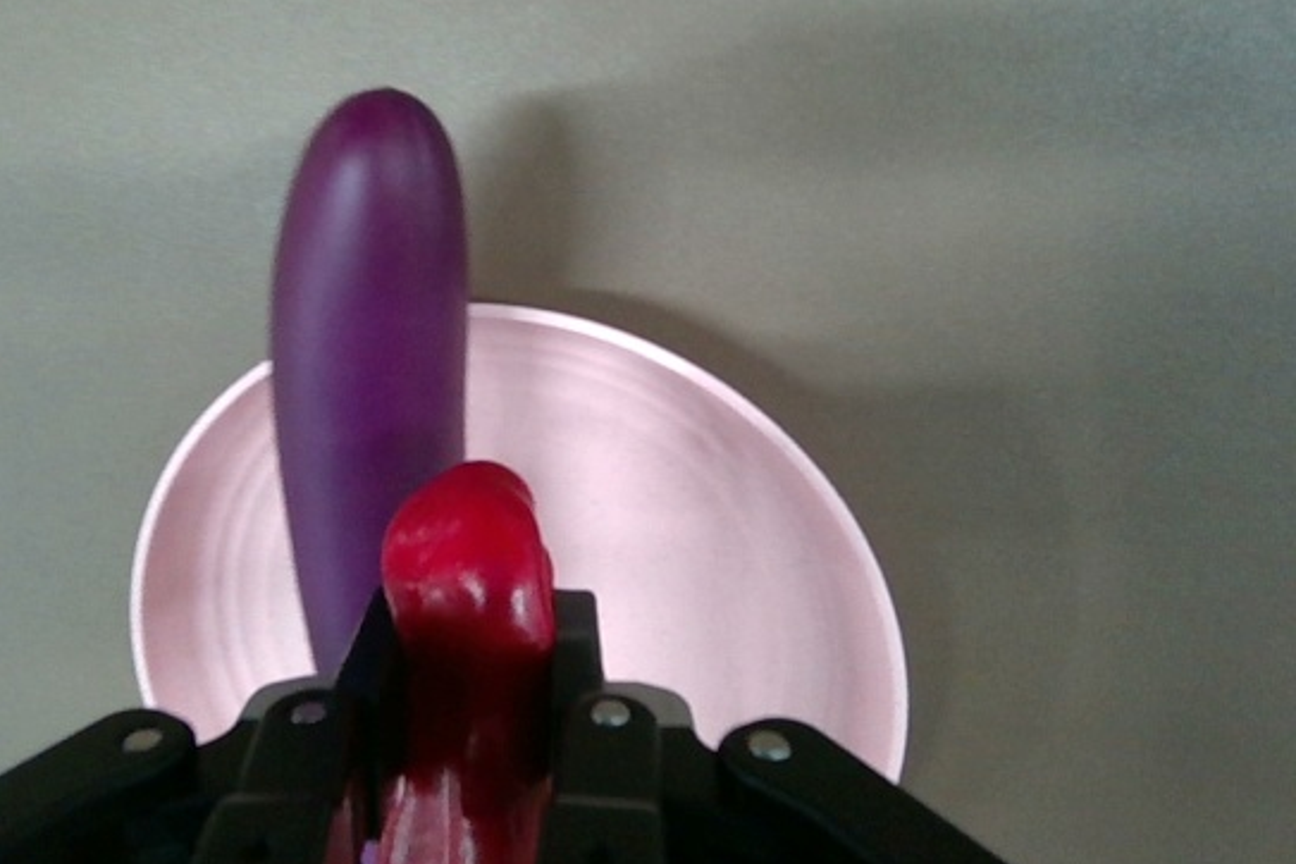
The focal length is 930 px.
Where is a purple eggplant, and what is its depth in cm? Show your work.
Pixel: (371, 273)
Edge pixels: (275, 381), (464, 381)
Apparent size = 464 - 275 = 189 px
Real size ~ 3.8 cm
Distance = focal length * real size / apparent size = 930 * 3.8 / 189 = 18.7 cm
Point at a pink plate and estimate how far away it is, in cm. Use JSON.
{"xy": [719, 552], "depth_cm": 23.1}
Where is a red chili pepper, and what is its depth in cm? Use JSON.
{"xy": [466, 559], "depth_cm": 13.5}
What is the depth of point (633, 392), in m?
0.219
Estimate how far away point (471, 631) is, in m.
0.134
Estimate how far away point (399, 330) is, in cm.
17.6
